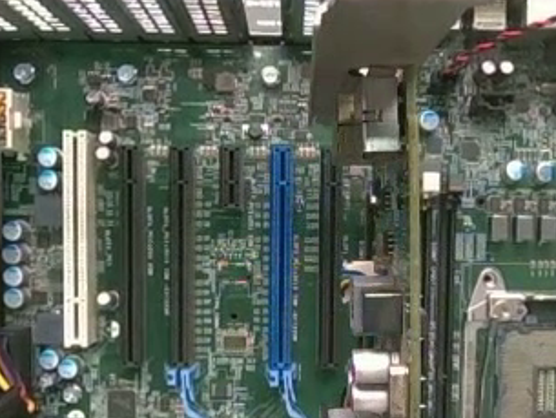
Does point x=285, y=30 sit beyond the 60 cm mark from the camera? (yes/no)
no
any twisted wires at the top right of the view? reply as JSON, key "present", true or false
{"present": true}
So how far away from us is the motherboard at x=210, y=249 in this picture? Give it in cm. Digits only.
30.1
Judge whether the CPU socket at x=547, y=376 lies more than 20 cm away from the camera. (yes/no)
yes
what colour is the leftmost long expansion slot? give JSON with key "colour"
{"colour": "white"}
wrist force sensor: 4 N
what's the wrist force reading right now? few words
4 N at the wrist
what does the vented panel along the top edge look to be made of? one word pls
metal
